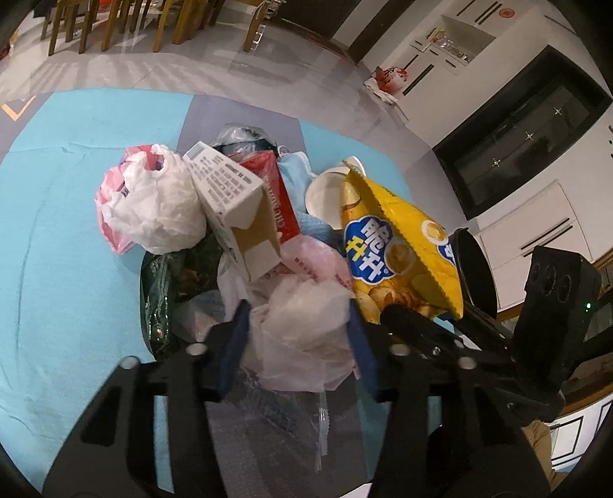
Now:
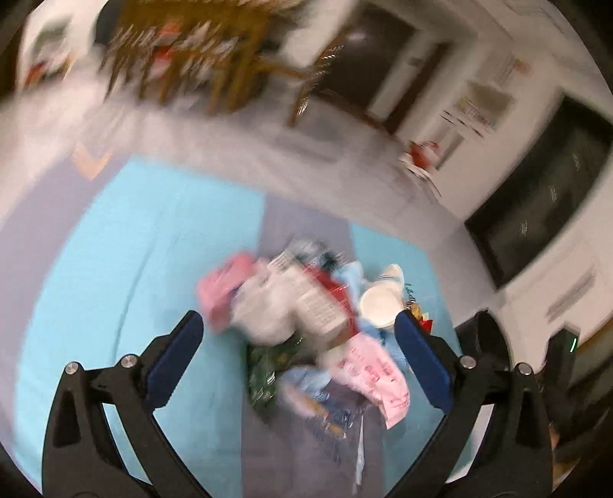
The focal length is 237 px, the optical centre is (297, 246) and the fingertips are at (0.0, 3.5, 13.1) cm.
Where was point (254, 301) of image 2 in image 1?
[139, 190]
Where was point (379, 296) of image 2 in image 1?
[330, 187]
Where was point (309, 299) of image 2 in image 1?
[214, 175]
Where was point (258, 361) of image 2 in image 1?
[154, 280]
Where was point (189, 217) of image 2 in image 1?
[104, 127]
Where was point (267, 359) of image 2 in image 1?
[162, 274]
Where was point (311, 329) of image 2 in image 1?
[215, 215]
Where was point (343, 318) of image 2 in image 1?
[255, 187]
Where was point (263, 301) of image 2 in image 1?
[151, 189]
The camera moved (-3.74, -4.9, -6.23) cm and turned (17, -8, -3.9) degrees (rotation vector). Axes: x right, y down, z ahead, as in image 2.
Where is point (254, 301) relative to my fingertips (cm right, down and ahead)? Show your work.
In image 1: (139, 190)
Lens distortion: too large to triangulate
Estimated depth ≈ 20.6 cm
Right of the camera ≈ -3.9 cm
Down from the camera ≈ 5.0 cm
Offset = (right, down, depth) - fingertips = (-3.9, 5.0, 20.6) - (0.0, 3.5, 13.1) = (-3.9, 1.5, 7.5) cm
Between the fingers? no
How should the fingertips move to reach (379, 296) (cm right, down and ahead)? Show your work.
In image 1: (330, 187)
Lens distortion: too large to triangulate
Estimated depth ≈ 28.6 cm
Right of the camera ≈ 10.4 cm
Down from the camera ≈ 6.5 cm
Offset = (right, down, depth) - fingertips = (10.4, 6.5, 28.6) - (0.0, 3.5, 13.1) = (10.4, 3.0, 15.5) cm
Between the fingers? no
